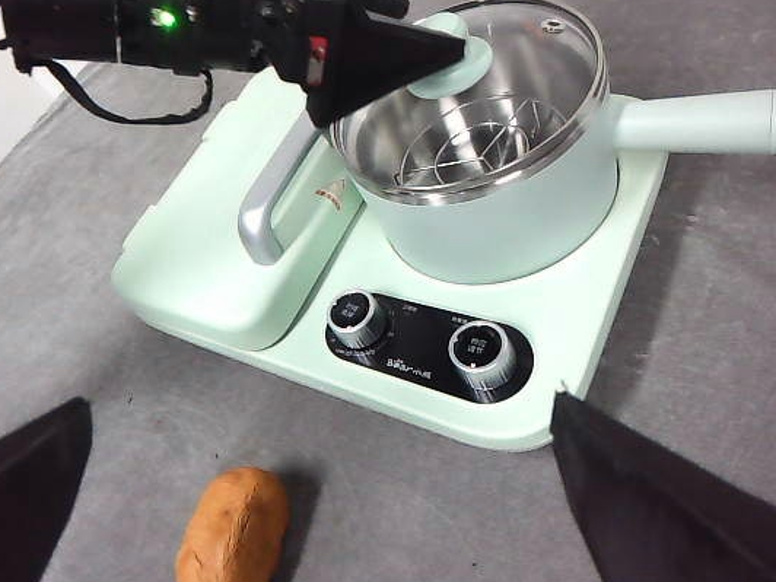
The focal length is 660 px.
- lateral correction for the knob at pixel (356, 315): Right
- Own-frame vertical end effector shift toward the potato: Down
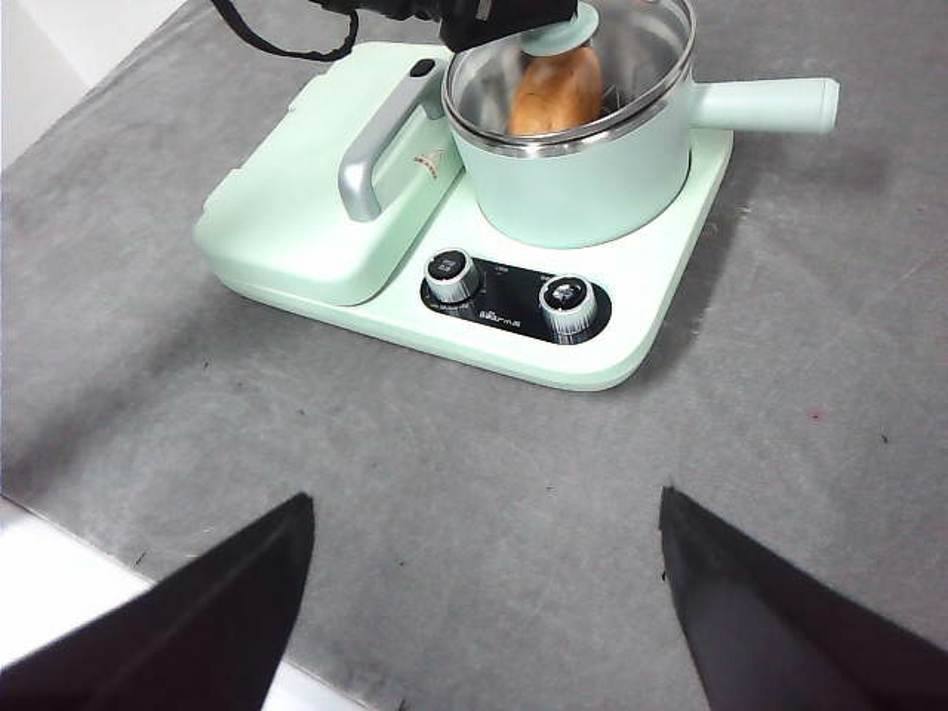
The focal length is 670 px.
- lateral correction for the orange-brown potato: Right
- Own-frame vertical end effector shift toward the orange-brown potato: Up
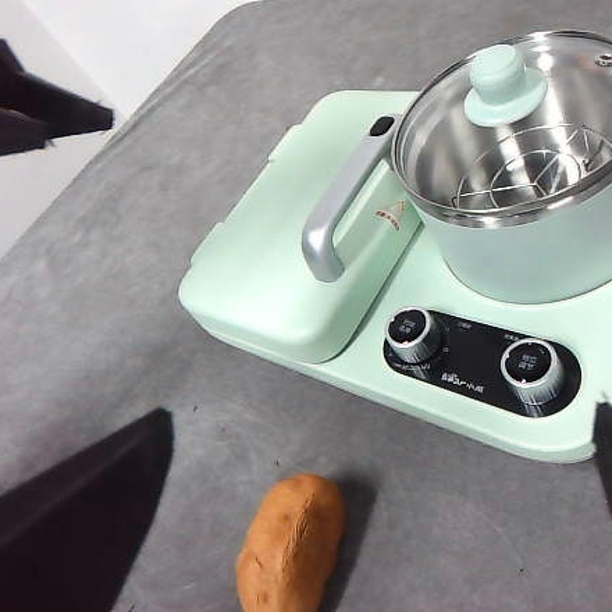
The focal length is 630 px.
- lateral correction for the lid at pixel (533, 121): Right
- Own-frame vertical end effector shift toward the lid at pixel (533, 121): Up
